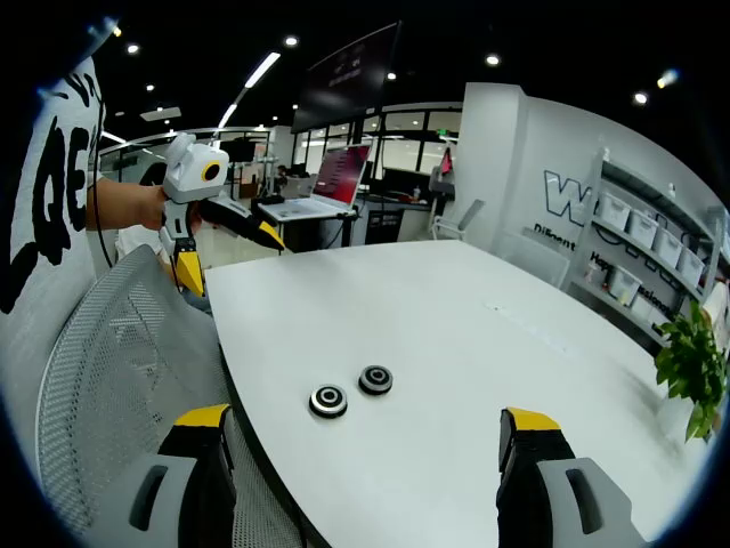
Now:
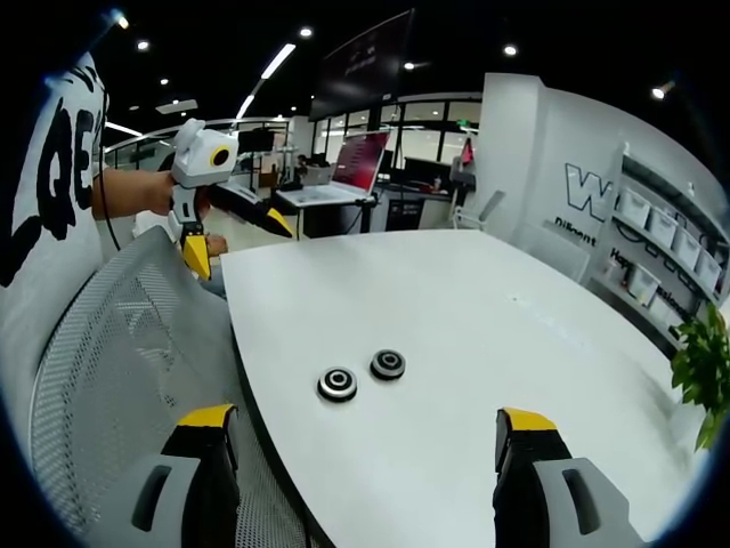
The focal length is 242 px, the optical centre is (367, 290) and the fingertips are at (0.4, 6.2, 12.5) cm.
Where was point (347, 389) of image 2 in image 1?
[338, 406]
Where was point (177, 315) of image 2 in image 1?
[166, 333]
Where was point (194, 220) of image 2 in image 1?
[186, 236]
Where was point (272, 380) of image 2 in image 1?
[263, 396]
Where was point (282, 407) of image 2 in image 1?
[274, 422]
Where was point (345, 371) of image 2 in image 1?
[335, 388]
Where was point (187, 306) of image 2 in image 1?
[175, 324]
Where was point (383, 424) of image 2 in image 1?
[374, 437]
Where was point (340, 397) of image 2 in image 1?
[331, 414]
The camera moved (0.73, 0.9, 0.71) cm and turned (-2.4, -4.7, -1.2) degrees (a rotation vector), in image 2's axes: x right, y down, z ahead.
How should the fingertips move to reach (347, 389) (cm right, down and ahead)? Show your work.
In image 1: (338, 406)
Lens distortion: small
Without the rotation = (338, 406) rotated by (2.4, 4.7, 1.2) degrees = (356, 393)
Disparity in x = 356 - 347 = 9 px, too small to triangulate
Depth ≈ 25.1 cm
Right of the camera ≈ -2.2 cm
Down from the camera ≈ 10.9 cm
Offset = (right, down, depth) - fingertips = (-2.2, 10.9, 25.1) - (0.4, 6.2, 12.5) = (-2.6, 4.7, 12.6) cm
Between the fingers? no
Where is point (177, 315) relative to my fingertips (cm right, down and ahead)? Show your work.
In image 1: (166, 333)
Lens distortion: too large to triangulate
Depth ≈ 21.5 cm
Right of the camera ≈ -21.9 cm
Down from the camera ≈ 2.8 cm
Offset = (right, down, depth) - fingertips = (-21.9, 2.8, 21.5) - (0.4, 6.2, 12.5) = (-22.3, -3.4, 9.0) cm
Between the fingers? no
